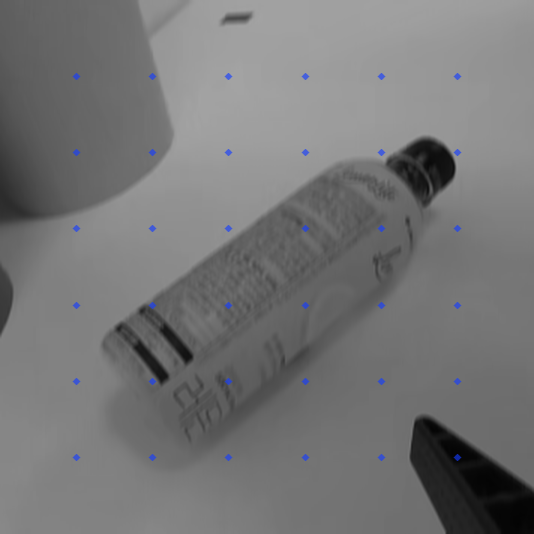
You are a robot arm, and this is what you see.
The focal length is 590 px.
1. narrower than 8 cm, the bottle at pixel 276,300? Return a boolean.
true
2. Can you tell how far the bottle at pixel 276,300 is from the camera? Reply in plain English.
I'd estimate 26 cm.
